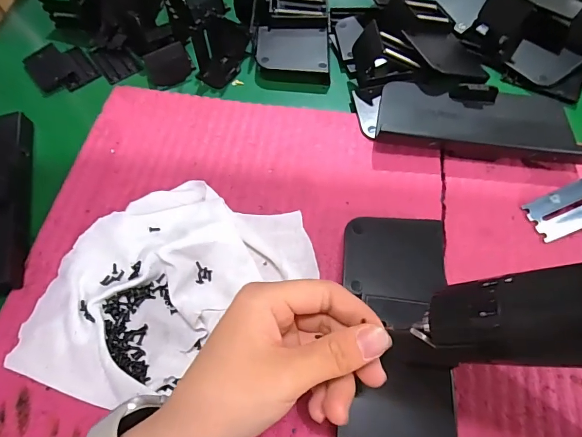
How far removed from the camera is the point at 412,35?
357 millimetres

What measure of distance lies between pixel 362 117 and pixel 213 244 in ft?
0.58

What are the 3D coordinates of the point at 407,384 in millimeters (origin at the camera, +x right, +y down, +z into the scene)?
(72, 103, 243)

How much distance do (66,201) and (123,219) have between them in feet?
0.20

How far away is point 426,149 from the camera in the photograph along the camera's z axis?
1.103 ft

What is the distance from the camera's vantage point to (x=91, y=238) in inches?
11.35

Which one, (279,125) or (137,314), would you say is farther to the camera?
(279,125)

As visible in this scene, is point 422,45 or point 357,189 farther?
point 422,45

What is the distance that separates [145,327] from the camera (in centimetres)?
26.8

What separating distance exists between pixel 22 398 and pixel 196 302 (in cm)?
12.8

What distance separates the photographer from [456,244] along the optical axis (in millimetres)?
301

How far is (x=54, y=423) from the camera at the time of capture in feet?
0.80

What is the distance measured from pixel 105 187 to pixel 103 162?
0.95 inches

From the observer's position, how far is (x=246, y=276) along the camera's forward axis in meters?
0.28

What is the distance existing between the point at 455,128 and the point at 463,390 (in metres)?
0.21

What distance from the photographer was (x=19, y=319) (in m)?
0.27

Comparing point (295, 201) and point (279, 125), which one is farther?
point (279, 125)

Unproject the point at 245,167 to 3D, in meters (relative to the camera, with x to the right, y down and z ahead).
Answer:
(-0.039, -0.044, 0.331)

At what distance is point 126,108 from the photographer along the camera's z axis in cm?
35.5

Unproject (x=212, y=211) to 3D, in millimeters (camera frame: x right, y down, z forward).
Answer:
(-61, -5, 296)

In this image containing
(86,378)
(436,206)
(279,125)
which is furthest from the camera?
(279,125)

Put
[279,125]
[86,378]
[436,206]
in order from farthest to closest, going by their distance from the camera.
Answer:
[279,125]
[436,206]
[86,378]
